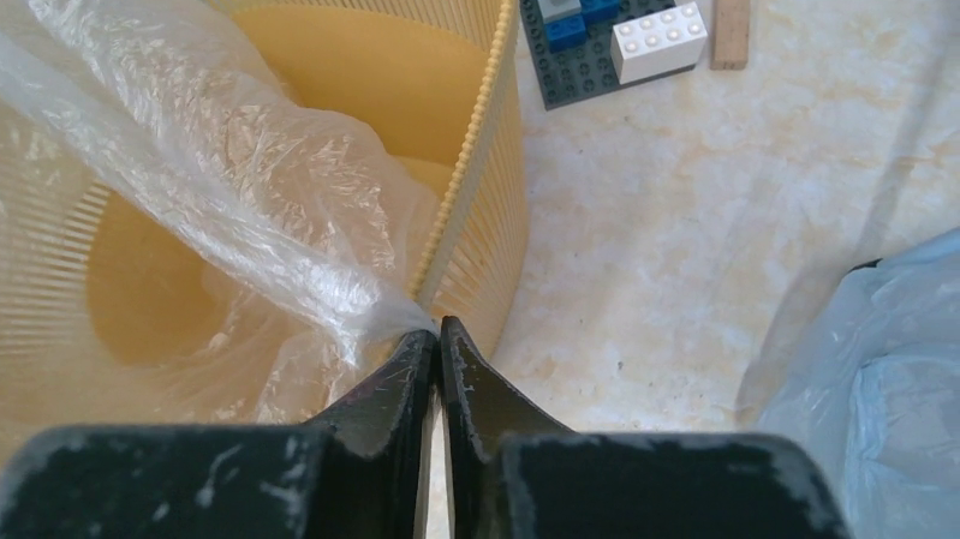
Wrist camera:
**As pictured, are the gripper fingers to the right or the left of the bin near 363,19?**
right

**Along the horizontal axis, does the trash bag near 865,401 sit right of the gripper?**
yes

